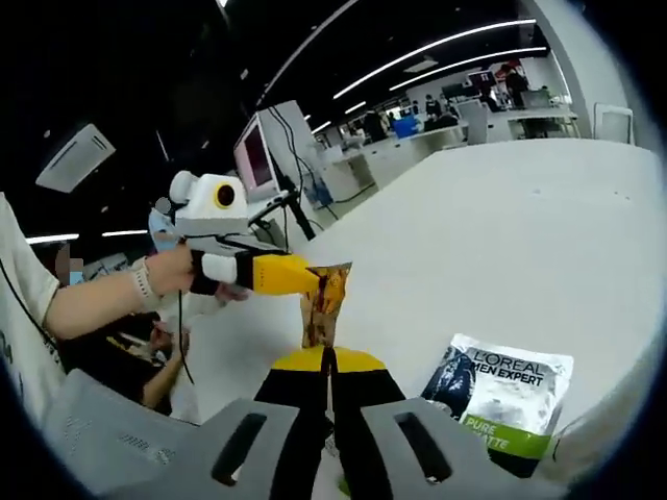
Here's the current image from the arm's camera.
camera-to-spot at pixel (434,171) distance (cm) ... 62.7
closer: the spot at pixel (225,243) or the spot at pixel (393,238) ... spot at pixel (225,243)
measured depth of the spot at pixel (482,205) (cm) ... 32.1
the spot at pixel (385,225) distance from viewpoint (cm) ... 43.6
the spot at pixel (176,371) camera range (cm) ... 28.6
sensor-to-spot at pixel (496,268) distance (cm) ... 19.8
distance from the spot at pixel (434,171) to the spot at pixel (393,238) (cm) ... 41.2
